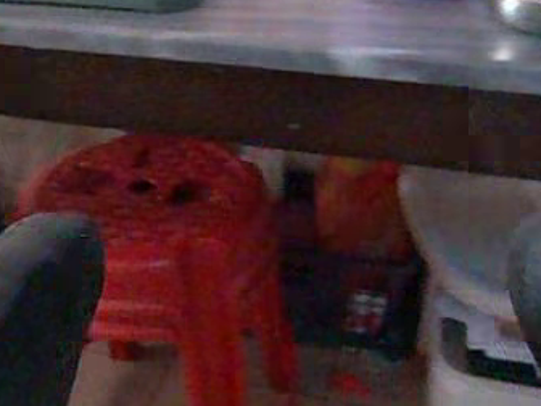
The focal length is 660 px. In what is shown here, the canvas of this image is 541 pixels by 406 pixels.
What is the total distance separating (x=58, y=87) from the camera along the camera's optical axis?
525 mm

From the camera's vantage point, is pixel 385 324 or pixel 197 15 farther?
pixel 385 324

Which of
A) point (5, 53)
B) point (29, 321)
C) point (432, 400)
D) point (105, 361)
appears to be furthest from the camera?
point (105, 361)

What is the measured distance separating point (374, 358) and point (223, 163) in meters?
0.52

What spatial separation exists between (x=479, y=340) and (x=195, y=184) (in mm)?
425

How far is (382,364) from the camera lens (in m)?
1.12

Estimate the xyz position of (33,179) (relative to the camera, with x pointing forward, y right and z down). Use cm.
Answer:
(77.0, -27.9, -2.7)

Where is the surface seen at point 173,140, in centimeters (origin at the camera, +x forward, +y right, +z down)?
(82.9, -12.2, -7.8)

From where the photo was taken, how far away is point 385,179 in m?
0.98

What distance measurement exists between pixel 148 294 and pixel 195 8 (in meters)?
0.30

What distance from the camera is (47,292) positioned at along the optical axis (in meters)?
0.08

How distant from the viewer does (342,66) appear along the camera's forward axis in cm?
43.2

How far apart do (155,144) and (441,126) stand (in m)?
0.45

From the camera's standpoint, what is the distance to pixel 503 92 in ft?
1.40

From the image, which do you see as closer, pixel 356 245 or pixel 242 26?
pixel 242 26

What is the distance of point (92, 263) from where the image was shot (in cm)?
9.5

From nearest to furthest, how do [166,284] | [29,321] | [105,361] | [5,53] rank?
[29,321]
[5,53]
[166,284]
[105,361]

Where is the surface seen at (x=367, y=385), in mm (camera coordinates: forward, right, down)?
(1080, 161, 302)

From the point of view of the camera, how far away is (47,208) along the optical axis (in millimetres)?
717

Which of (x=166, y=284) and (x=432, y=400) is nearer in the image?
(x=166, y=284)

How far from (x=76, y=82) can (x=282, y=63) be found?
17.9 cm

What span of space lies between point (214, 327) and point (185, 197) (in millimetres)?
154

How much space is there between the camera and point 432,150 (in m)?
0.47
